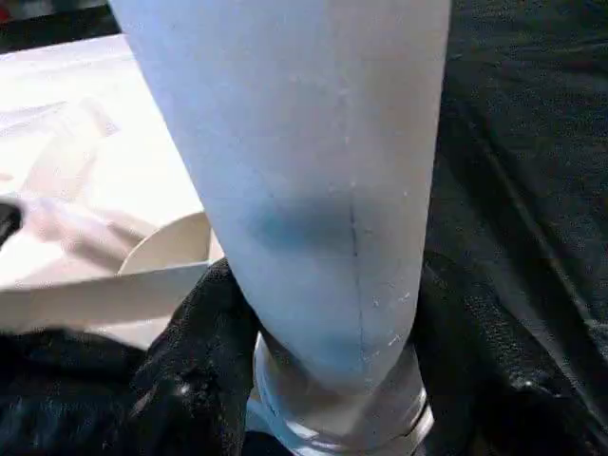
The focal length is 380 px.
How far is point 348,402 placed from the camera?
98mm

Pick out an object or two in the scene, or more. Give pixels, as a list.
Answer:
- socket collar (332, 422)
